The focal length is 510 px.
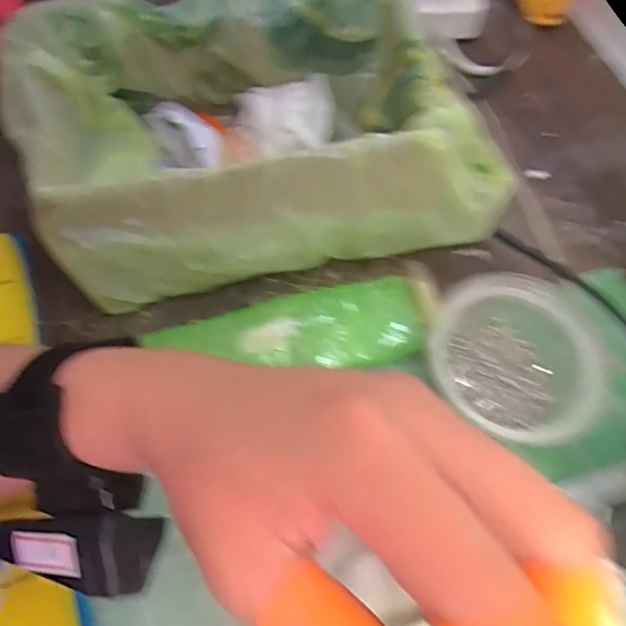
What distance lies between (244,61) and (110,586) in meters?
0.317

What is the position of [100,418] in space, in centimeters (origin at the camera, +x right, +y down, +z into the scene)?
(-7.6, 3.8, 18.3)

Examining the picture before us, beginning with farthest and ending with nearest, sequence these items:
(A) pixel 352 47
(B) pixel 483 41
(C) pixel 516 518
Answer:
(B) pixel 483 41 > (A) pixel 352 47 > (C) pixel 516 518

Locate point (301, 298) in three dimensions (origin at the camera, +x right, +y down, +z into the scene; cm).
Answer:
(-0.8, -1.0, 34.7)

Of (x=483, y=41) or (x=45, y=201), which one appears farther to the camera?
(x=483, y=41)

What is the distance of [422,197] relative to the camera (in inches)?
12.37

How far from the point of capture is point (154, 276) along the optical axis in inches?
12.42

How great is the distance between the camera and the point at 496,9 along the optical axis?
48.0 cm

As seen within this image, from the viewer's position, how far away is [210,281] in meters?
0.334

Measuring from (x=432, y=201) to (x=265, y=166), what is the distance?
0.109 m

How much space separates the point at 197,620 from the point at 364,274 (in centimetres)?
23.0

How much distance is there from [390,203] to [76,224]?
18.3 centimetres

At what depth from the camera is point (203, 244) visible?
0.994 ft

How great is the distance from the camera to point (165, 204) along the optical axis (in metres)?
0.275

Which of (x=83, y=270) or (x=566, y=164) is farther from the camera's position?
(x=566, y=164)

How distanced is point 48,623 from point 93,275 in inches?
7.21

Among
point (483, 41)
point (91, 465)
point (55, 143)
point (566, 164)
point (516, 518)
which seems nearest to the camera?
point (516, 518)

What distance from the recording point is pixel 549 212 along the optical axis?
408mm

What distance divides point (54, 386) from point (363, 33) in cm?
28.6

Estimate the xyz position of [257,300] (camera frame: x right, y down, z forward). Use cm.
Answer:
(-3.7, -0.8, 34.2)

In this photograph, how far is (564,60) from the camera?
469 millimetres

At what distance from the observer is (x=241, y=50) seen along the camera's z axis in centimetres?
33.4

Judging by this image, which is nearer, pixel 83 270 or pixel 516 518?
pixel 516 518
